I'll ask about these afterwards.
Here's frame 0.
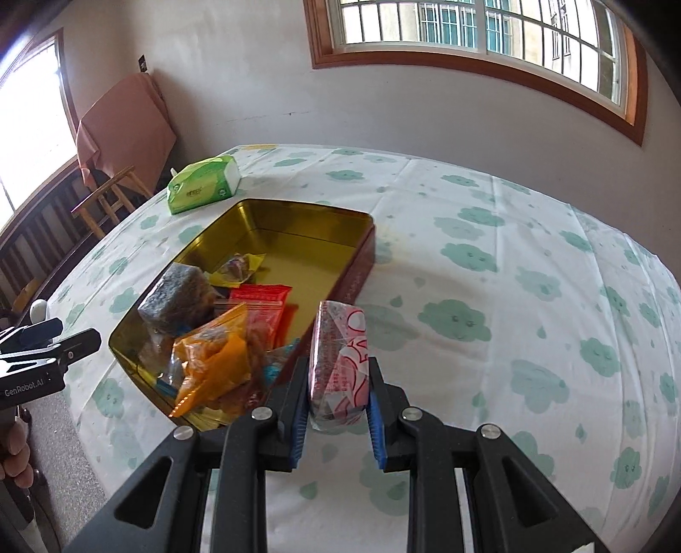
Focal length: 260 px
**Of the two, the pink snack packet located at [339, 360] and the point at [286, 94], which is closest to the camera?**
pink snack packet located at [339, 360]

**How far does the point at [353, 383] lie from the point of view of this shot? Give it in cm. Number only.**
9.5

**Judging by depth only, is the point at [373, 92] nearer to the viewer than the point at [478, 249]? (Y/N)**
N.

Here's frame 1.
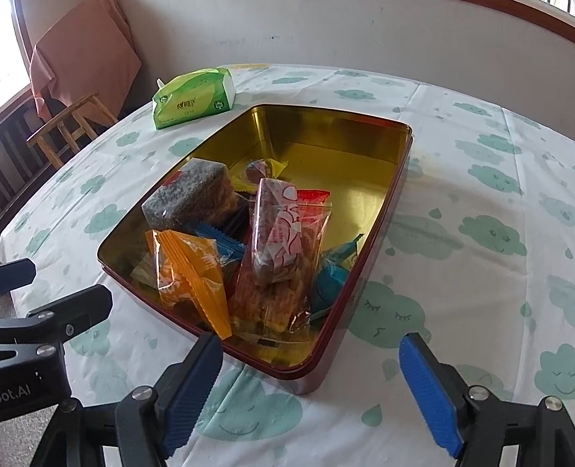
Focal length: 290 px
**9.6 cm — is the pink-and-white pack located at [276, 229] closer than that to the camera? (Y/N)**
N.

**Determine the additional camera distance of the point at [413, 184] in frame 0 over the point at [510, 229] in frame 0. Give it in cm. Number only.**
8.9

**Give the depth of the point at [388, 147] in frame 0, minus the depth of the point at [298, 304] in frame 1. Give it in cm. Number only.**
90.7

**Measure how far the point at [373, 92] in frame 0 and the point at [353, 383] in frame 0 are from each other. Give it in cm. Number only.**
123.3

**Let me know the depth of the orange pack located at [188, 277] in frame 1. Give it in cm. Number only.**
13.6

